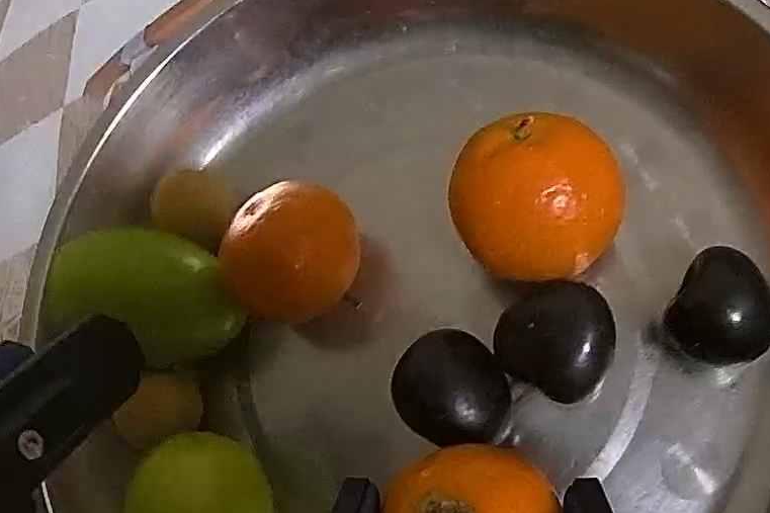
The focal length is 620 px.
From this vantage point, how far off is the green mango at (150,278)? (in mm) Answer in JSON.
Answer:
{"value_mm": 146}
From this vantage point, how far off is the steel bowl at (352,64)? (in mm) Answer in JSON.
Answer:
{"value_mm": 178}
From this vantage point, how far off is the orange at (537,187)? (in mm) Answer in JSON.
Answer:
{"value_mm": 127}
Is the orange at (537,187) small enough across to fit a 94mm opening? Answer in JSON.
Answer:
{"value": true}
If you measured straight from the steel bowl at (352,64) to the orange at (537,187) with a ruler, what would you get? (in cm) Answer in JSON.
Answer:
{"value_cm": 9.0}
